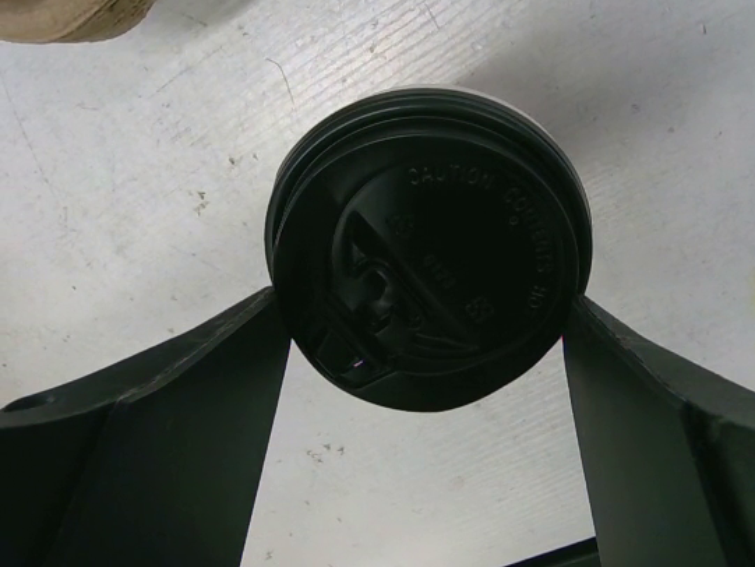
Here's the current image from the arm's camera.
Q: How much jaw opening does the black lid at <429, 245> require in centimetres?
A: ~8.0 cm.
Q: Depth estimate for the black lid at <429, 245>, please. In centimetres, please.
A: ~13.4 cm.
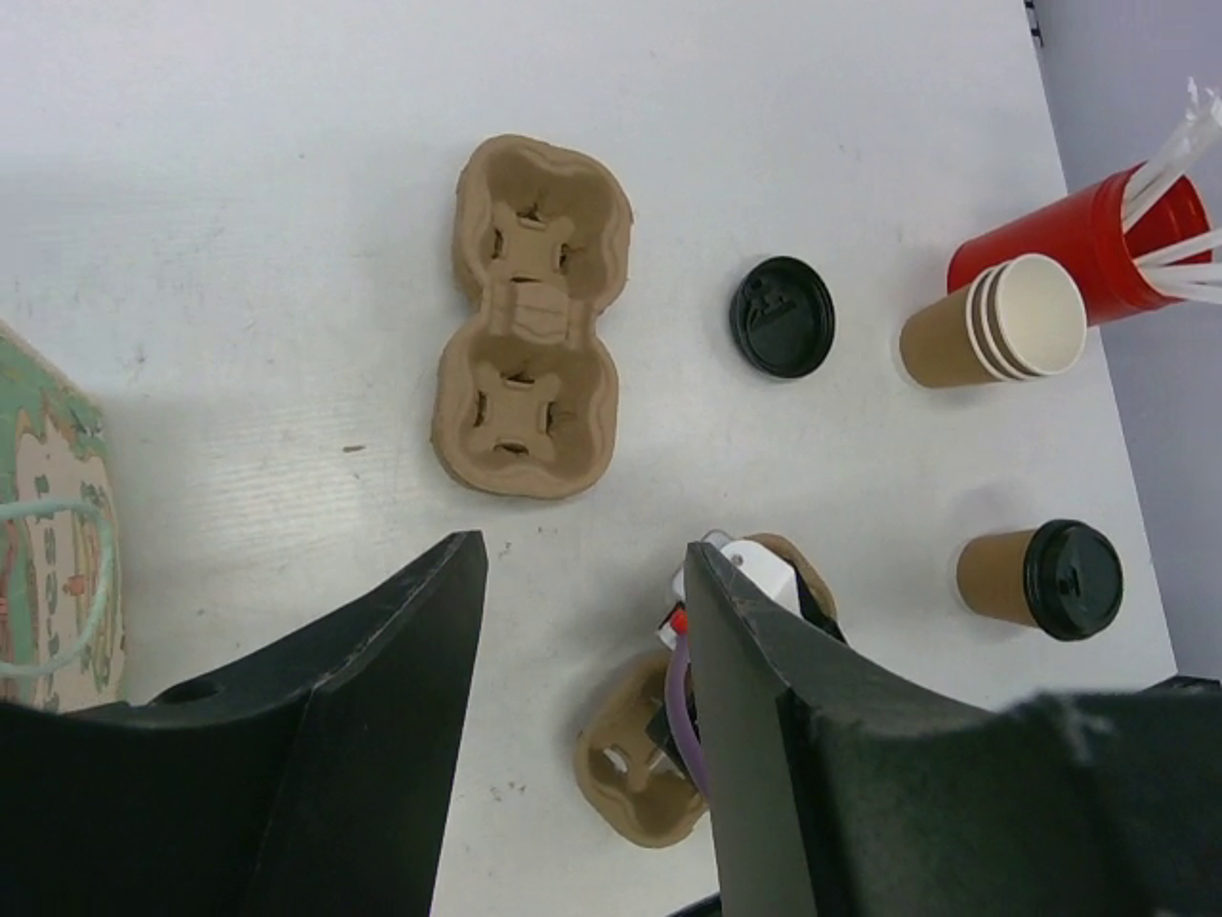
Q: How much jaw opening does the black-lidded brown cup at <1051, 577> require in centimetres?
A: ~7.2 cm.
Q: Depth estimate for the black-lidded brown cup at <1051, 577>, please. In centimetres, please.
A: ~53.0 cm.
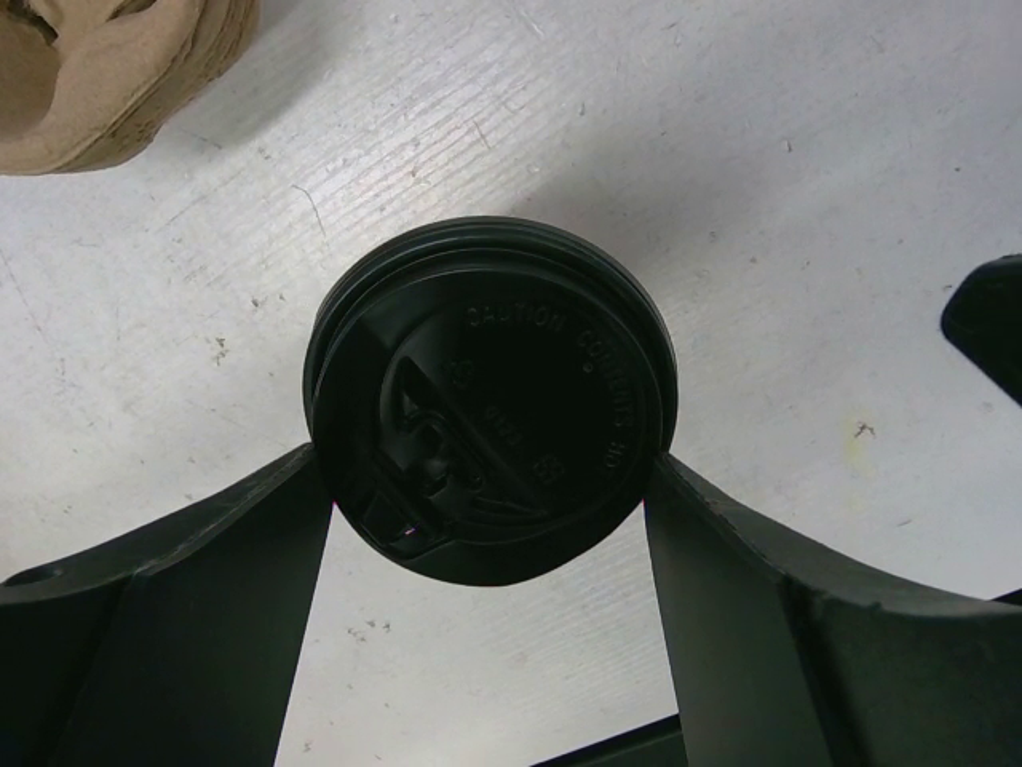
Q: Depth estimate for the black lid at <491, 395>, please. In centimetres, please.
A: ~13.5 cm.
